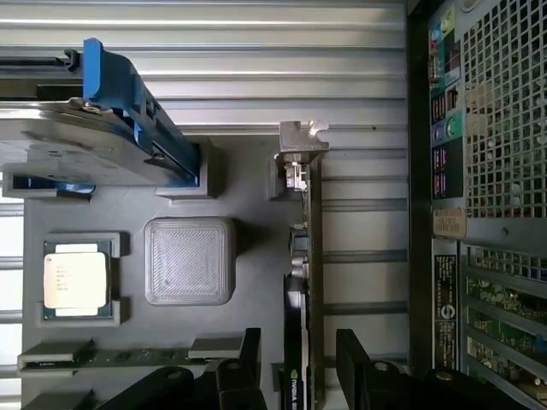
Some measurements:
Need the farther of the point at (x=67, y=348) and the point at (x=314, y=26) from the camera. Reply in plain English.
I think the point at (x=314, y=26).
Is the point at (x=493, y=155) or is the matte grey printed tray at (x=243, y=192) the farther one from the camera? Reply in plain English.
I think the matte grey printed tray at (x=243, y=192).
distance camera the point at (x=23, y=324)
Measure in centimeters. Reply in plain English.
I'd say 23.9 cm.
